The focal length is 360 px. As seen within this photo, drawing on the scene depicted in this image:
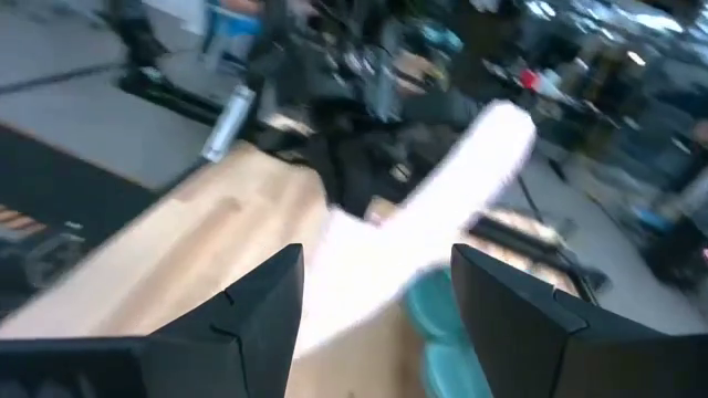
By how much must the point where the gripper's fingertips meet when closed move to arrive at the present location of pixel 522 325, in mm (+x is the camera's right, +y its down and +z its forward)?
(22, 6, -40)

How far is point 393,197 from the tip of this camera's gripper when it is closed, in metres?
0.625

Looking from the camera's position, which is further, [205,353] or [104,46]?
[104,46]

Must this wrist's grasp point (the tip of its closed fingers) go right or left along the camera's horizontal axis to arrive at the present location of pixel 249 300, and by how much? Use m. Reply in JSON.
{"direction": "left", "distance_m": 0.031}

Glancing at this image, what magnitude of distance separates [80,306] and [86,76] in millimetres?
2731

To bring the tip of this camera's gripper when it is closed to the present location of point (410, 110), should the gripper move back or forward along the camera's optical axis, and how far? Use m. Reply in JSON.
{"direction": "forward", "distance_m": 0.150}

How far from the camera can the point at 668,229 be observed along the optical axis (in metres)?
2.849

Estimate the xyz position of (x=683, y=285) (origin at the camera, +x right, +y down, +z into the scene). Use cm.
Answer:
(253.8, 67.8, 272.8)

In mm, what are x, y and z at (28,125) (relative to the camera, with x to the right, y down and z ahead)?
(-1655, -368, 1822)

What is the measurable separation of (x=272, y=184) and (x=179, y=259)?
0.233 m

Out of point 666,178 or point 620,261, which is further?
point 666,178

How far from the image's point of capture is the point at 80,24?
306.7 cm

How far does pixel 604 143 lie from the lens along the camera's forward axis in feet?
13.146

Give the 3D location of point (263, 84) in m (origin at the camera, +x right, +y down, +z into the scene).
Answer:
(-0.163, -0.210, 0.668)

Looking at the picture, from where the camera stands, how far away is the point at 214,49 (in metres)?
2.261

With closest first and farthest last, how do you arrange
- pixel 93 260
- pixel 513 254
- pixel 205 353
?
pixel 205 353 < pixel 93 260 < pixel 513 254

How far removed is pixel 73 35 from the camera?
284.3 cm

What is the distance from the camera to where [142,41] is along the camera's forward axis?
66.9 centimetres

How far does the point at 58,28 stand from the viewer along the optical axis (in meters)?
2.860

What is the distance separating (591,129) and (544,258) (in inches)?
160.23

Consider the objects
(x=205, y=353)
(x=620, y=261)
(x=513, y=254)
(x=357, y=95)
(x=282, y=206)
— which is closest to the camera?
(x=205, y=353)

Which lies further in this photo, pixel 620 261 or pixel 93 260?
pixel 620 261

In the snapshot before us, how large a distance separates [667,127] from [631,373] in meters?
5.083

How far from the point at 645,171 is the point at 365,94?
495.6cm

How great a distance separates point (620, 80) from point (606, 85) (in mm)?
126

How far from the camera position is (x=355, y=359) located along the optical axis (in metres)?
0.409

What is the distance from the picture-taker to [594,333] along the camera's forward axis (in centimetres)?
5.6
